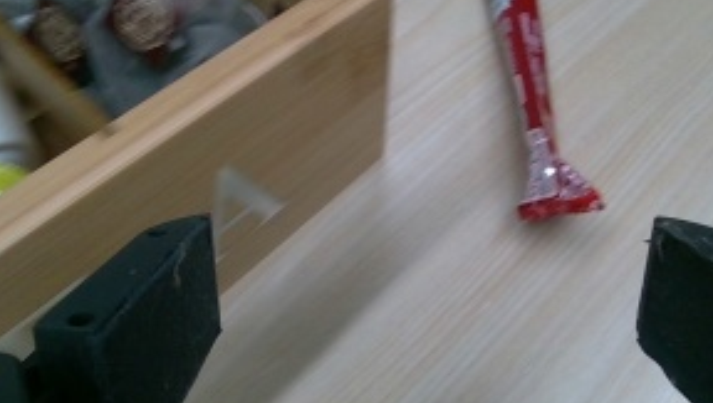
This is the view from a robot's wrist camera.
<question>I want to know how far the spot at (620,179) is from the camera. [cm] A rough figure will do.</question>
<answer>The distance from the camera to the spot at (620,179) is 20 cm.</answer>
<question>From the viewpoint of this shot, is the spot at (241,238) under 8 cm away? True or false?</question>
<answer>False</answer>
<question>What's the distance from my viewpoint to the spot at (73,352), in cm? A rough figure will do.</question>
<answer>In this image, the depth of the spot at (73,352) is roughly 6 cm.</answer>
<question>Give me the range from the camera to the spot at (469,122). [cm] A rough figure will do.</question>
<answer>Looking through the camera, the spot at (469,122) is about 22 cm away.</answer>
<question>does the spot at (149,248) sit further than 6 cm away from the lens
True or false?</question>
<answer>True</answer>
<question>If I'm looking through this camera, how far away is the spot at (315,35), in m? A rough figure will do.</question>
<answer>Seen from the camera, the spot at (315,35) lies at a depth of 0.13 m.</answer>
